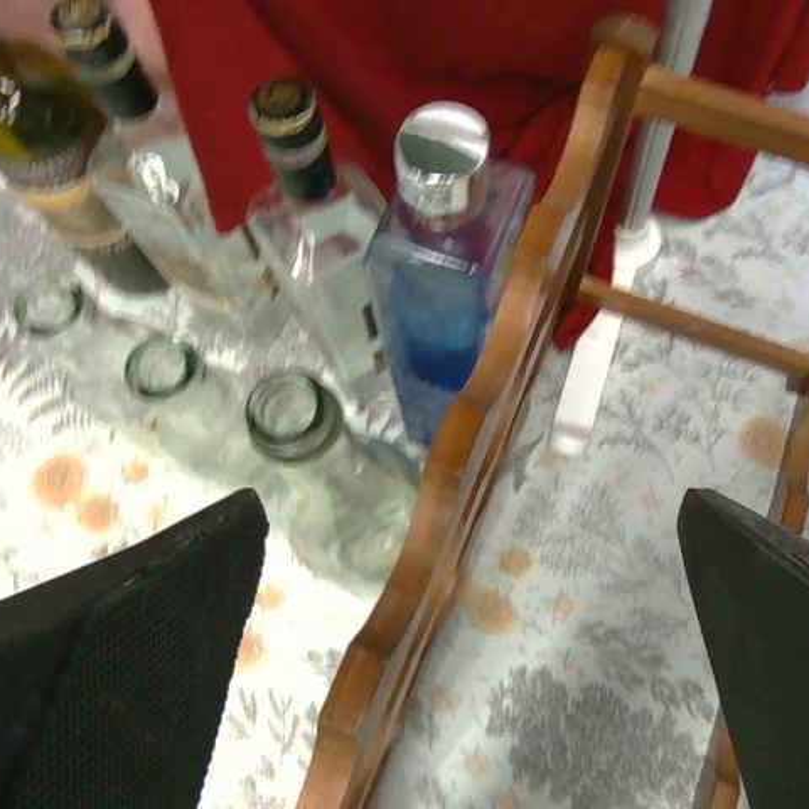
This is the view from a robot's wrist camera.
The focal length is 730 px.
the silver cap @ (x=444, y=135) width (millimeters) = 33
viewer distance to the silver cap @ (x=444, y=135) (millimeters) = 262
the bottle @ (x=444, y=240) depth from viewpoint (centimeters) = 28.5
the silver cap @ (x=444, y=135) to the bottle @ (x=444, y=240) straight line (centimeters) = 3.9
